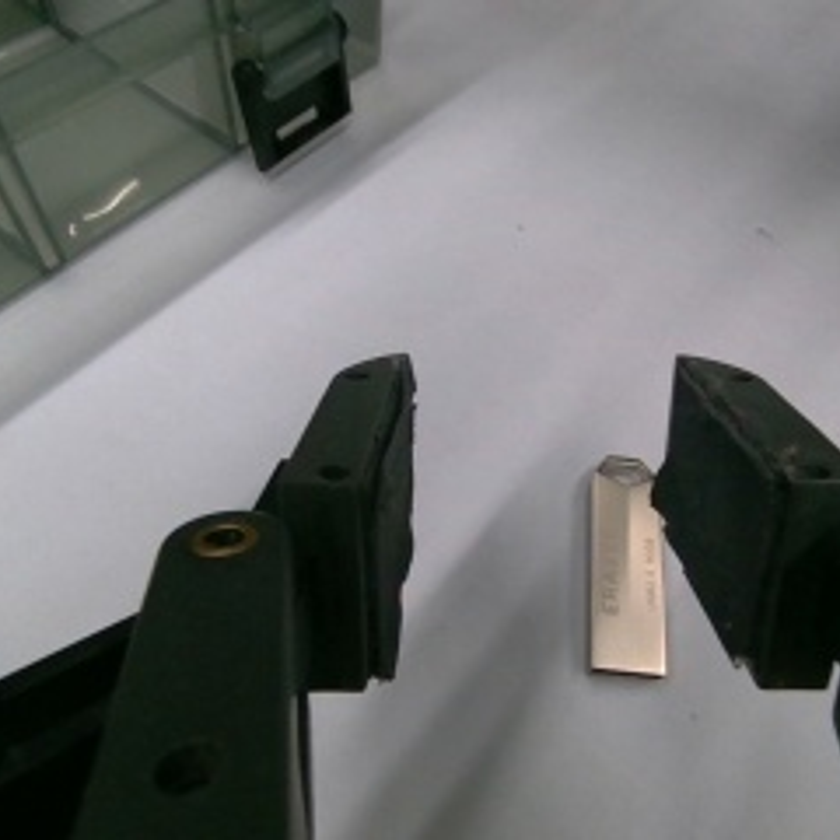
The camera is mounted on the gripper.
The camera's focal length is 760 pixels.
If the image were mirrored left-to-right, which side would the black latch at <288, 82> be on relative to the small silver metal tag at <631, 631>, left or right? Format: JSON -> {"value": "right"}
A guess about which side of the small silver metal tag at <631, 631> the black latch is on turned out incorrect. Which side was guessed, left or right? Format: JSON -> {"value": "right"}
